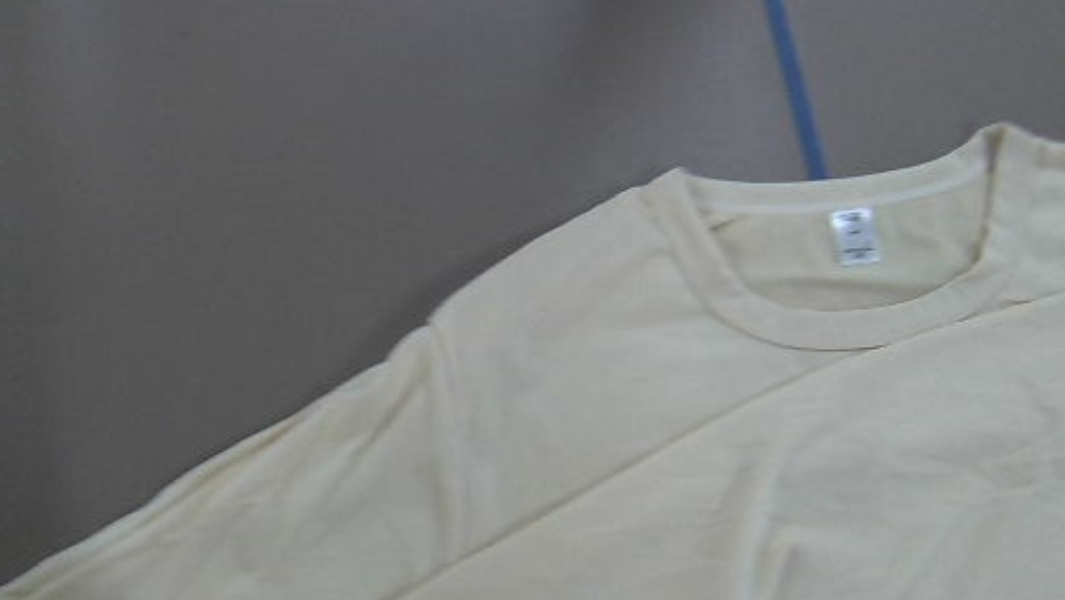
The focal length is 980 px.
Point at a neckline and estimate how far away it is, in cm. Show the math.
Position in the image: (1002, 150)
Edge pixels: (842, 178), (865, 347)
Size in the image = sqrt((865 - 842)^2 + (347 - 178)^2) = 171 px
True size: about 8.1 cm
Depth = focal length * true size / size in the image = 980 * 8.1 / 171 = 46.4 cm
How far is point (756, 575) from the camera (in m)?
0.40
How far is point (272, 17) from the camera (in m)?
0.44
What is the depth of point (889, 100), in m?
0.47
